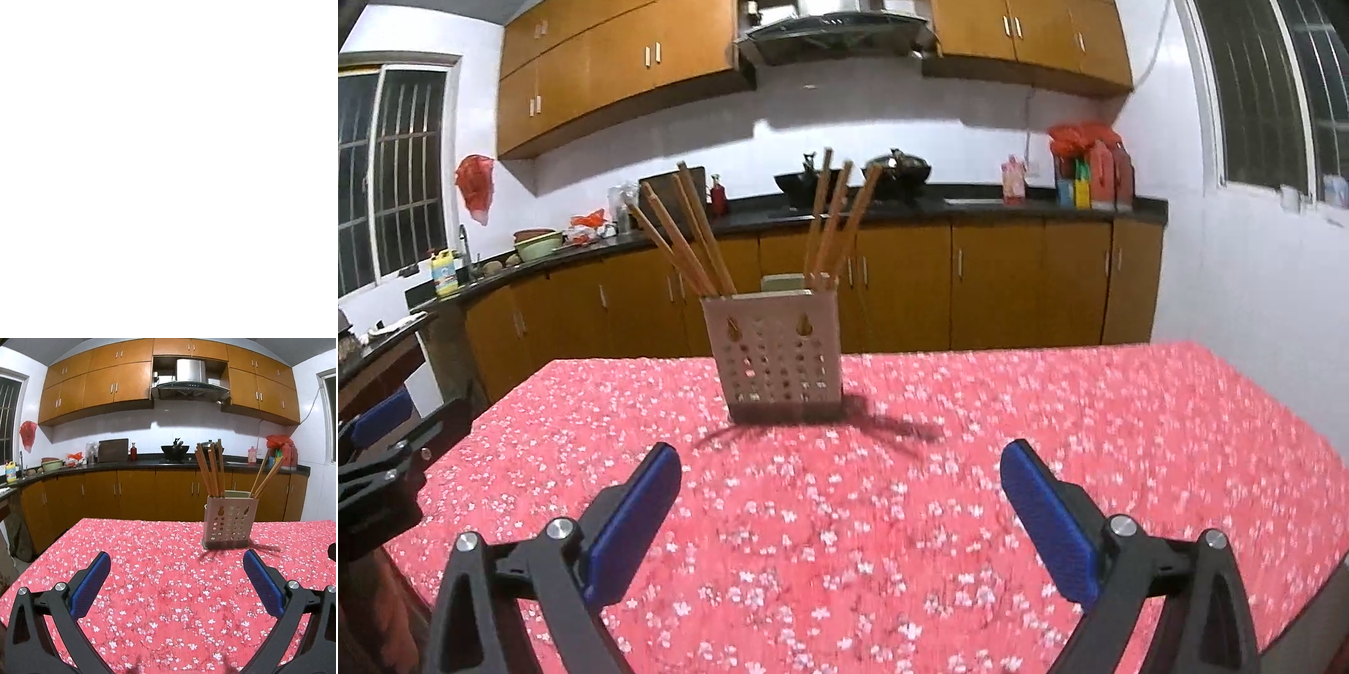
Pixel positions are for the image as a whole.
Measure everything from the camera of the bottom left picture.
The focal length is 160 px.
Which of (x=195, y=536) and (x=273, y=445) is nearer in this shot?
(x=195, y=536)

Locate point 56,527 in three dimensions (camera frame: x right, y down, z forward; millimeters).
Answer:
(-1259, 237, 1464)

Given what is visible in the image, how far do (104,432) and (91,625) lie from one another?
2.20 m

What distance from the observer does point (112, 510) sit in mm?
1593

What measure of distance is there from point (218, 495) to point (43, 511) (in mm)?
1639

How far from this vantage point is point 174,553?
15.40 inches

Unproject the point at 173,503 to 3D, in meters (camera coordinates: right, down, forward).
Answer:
(0.052, -0.029, 1.569)

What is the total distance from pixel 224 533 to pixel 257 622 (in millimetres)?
242

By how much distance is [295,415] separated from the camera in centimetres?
139.3

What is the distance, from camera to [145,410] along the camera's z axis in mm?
1795

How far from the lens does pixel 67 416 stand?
1.55 metres

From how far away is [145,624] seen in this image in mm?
196

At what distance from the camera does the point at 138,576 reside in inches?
12.03

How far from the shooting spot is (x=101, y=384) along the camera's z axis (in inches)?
52.77

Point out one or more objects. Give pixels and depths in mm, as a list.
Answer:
- table (152, 596): 255 mm

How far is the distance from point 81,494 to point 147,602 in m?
1.60

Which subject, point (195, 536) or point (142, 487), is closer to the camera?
point (195, 536)
